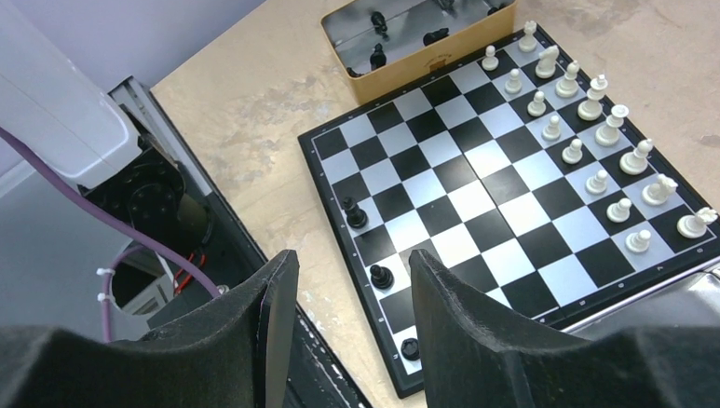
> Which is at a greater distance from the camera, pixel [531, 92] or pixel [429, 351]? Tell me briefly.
Pixel [531, 92] is further away.
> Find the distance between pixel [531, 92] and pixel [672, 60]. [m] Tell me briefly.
Looks like 0.139 m.
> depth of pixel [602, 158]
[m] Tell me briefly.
It's roughly 0.349 m from the lens.
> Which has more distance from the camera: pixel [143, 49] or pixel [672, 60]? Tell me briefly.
Looks like pixel [143, 49].
